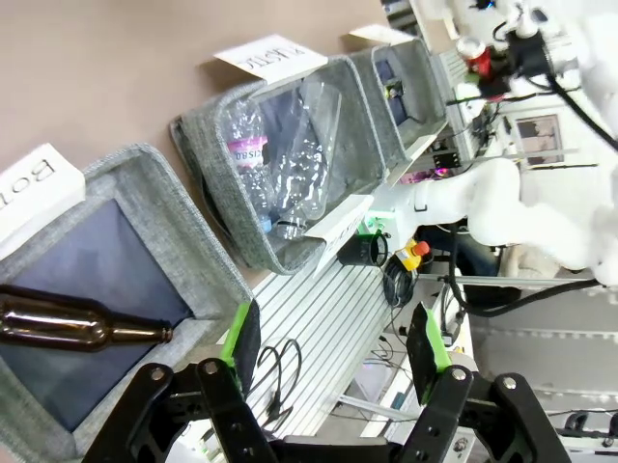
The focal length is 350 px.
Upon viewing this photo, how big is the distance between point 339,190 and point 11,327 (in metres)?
0.49

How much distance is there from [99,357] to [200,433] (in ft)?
0.58

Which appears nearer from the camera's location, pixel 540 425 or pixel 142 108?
pixel 540 425

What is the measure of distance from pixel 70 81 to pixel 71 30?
6.5cm

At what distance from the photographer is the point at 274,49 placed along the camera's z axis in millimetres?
408

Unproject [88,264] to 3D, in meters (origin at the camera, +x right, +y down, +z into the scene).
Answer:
(-0.227, 0.027, 0.327)

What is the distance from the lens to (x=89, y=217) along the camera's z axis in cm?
32.4

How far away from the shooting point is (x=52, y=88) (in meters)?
0.28

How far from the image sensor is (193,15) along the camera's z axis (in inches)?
15.24

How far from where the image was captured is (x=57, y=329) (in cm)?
28.0

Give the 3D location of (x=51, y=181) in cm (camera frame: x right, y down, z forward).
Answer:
(-20.2, -4.6, 23.1)

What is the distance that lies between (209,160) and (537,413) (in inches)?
13.68

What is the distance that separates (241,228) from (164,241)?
0.09 m

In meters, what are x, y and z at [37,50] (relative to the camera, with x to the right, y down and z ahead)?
(-0.287, -0.205, 0.262)

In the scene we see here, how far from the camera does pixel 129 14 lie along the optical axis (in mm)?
331

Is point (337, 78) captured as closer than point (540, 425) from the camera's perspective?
No

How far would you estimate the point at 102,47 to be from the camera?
0.32 m

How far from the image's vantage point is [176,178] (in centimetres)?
29.4

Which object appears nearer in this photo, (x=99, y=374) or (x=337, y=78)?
(x=99, y=374)

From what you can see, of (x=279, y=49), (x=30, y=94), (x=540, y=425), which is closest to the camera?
(x=540, y=425)

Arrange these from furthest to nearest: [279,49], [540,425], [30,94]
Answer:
[279,49] → [30,94] → [540,425]

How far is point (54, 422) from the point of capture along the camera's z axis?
270mm

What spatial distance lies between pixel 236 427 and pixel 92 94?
0.38 m
